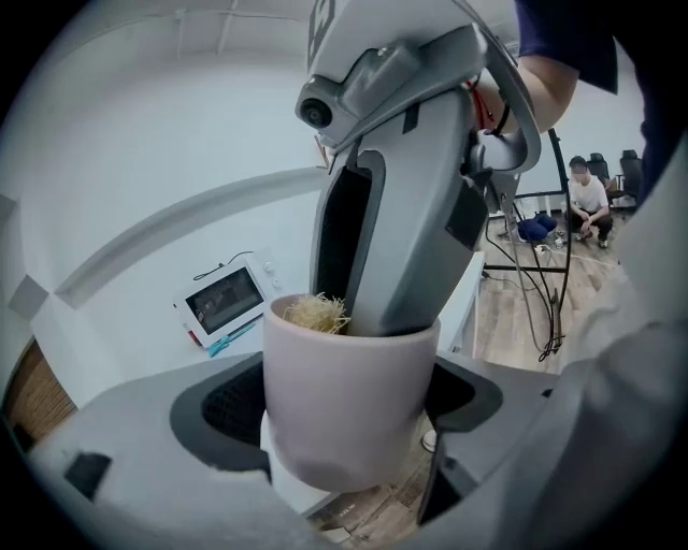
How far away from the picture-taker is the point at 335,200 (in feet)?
0.344

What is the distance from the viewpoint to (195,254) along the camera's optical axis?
756mm

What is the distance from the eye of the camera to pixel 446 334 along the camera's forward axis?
22.7 centimetres

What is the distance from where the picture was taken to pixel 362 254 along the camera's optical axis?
0.217ft

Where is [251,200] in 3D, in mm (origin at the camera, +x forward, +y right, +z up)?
(949, -629, 497)

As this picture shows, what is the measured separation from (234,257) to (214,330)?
548mm

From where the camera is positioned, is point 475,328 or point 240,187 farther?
point 240,187

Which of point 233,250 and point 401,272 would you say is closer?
point 401,272

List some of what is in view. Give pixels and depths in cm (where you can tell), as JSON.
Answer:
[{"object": "pale pinkish cup", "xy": [348, 403], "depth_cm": 3.5}, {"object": "scrubber", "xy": [316, 313]}]

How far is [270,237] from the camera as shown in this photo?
103.7 cm

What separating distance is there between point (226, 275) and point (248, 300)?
12.7 centimetres

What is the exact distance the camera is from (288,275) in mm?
1113

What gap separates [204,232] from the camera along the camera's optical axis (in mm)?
787

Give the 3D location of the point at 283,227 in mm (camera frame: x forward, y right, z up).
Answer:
(1089, -436, 333)

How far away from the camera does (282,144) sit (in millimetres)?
929

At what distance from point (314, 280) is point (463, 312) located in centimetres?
28.2

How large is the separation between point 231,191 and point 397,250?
47.48 inches

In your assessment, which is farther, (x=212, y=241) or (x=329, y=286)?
(x=212, y=241)
